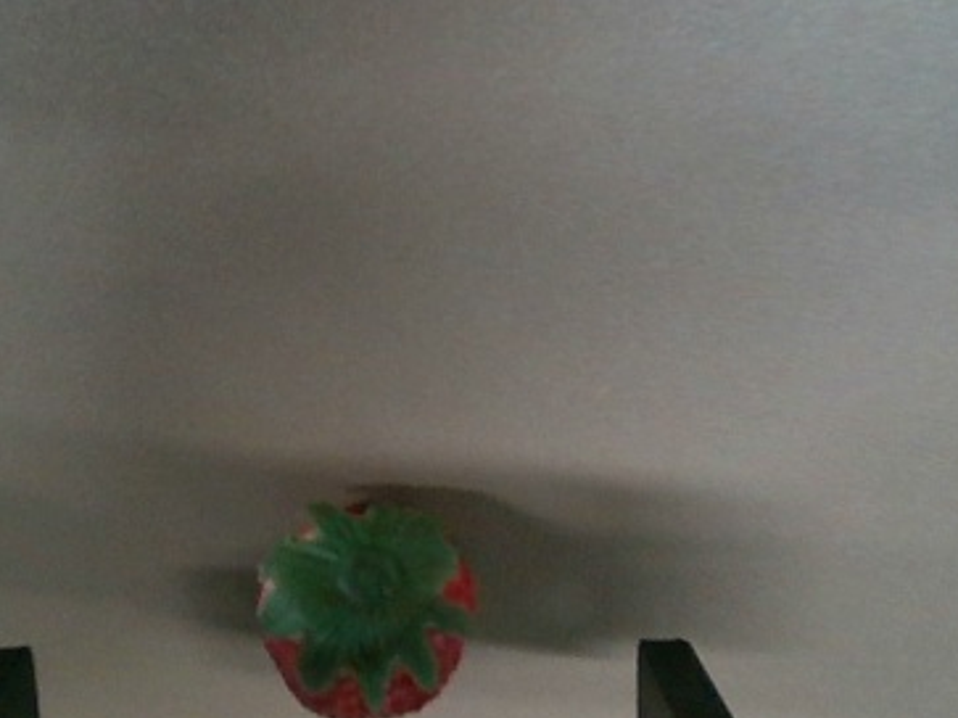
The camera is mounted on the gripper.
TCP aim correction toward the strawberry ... 0.005 m right, then 0.021 m up.
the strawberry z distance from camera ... 0.139 m.
